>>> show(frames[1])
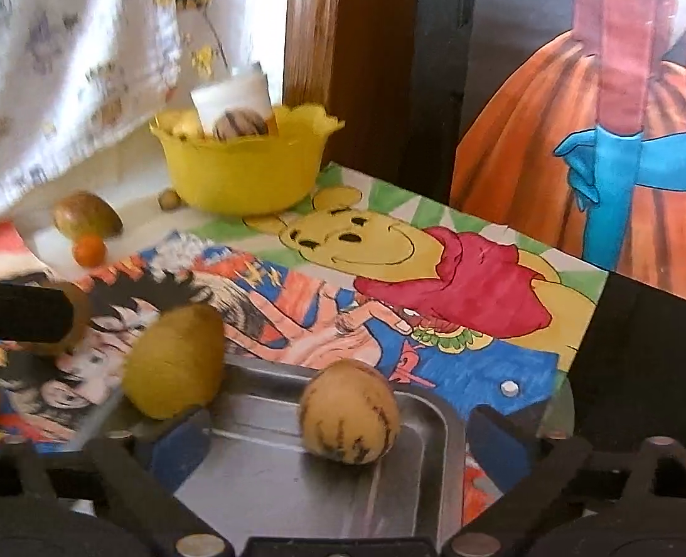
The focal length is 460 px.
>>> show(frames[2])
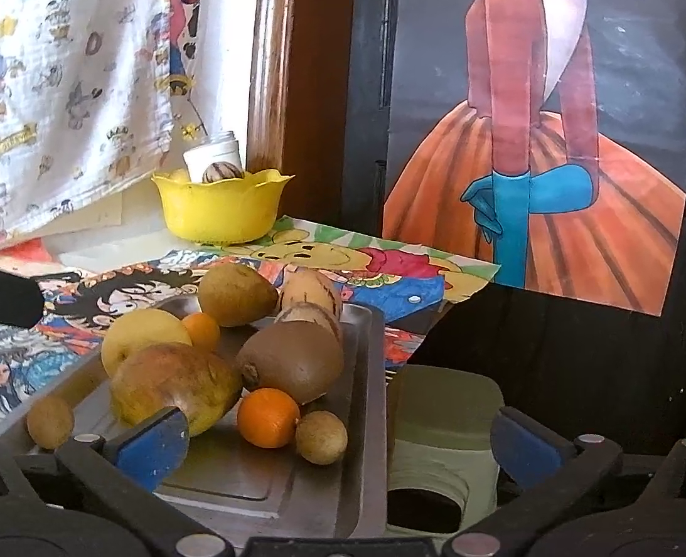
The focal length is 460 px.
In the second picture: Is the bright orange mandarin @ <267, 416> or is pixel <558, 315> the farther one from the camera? pixel <558, 315>
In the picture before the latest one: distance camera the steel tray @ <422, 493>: 21.2 centimeters
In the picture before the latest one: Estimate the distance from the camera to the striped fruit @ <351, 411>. 21.4 centimeters
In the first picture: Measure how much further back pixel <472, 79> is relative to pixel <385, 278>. 26.7 centimeters
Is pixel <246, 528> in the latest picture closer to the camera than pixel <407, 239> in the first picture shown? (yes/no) yes
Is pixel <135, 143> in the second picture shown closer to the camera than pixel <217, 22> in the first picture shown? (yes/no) no
